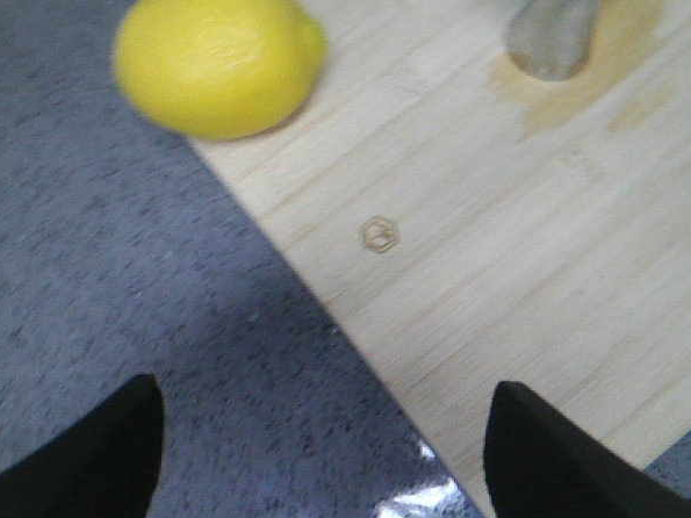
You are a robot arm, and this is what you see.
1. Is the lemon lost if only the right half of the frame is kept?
yes
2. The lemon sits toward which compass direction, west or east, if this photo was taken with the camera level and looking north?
west
